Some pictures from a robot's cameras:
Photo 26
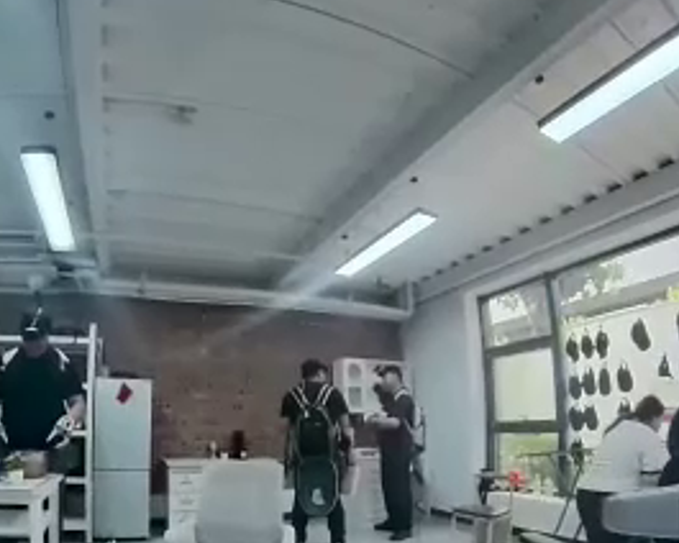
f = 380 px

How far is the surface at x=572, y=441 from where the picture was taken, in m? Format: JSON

{"result_m": 3.4}

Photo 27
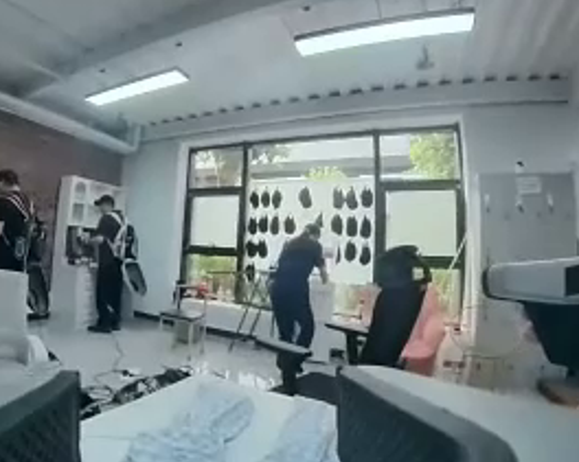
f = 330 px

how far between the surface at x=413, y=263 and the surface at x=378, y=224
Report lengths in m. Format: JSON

{"result_m": 2.7}

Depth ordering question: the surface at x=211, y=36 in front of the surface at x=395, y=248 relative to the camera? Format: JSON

{"result": false}

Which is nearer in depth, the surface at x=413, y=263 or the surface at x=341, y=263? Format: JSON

{"result": "surface at x=413, y=263"}

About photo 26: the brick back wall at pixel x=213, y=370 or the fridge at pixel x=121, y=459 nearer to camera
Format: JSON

{"result": "fridge"}

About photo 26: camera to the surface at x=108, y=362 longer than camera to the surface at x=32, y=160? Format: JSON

{"result": true}

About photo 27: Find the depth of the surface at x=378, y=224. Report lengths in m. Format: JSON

{"result_m": 3.9}

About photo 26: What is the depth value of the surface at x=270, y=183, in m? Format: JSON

{"result_m": 3.0}

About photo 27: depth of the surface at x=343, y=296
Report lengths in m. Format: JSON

{"result_m": 3.9}

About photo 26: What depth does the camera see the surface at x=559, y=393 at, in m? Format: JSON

{"result_m": 3.7}

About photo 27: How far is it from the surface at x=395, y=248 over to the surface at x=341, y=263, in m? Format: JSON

{"result_m": 2.7}

